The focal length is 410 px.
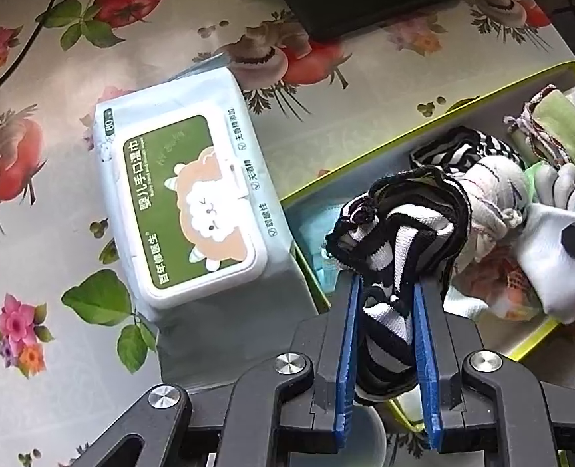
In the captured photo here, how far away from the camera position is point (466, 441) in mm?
67

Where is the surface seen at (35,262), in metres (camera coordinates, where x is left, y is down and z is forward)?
(0.181, 0.026, 0.251)

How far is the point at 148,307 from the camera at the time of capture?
0.187m

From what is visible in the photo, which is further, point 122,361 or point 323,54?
point 323,54

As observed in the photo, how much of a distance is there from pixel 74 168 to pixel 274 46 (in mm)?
176

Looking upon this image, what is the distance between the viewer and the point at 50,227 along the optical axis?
10.09 inches

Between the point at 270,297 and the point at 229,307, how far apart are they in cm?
2.1

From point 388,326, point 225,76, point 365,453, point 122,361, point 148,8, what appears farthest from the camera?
point 148,8

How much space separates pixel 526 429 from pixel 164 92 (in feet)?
0.734

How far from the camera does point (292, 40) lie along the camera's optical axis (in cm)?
29.2

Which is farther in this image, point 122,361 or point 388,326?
point 122,361

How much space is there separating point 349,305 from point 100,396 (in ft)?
0.696

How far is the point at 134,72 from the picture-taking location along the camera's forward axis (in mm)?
283

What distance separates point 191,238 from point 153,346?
0.316ft

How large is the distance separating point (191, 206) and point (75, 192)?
12.6 cm

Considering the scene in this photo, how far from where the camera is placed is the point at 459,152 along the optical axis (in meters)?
0.246

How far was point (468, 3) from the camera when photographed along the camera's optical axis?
309 millimetres

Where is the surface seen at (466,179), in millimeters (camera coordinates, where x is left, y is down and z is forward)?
(-100, -29, 212)

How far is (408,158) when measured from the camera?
0.261 m

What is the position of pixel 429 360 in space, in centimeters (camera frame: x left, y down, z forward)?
(-2.9, 2.8, 8.2)

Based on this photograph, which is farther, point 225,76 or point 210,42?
point 210,42

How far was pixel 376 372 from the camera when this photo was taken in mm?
114

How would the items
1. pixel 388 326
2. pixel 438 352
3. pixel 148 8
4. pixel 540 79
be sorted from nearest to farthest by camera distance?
pixel 438 352 < pixel 388 326 < pixel 540 79 < pixel 148 8
